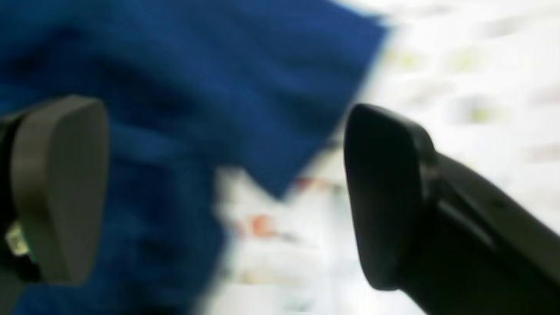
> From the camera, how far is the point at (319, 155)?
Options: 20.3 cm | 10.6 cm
20.3 cm
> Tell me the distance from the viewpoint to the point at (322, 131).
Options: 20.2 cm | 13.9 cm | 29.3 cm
20.2 cm
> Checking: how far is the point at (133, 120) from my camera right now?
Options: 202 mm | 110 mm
202 mm
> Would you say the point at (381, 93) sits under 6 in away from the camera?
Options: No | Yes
No
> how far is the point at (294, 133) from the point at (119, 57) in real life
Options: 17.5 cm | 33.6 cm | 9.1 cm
9.1 cm
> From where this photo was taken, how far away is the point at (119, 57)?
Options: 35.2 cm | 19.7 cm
19.7 cm
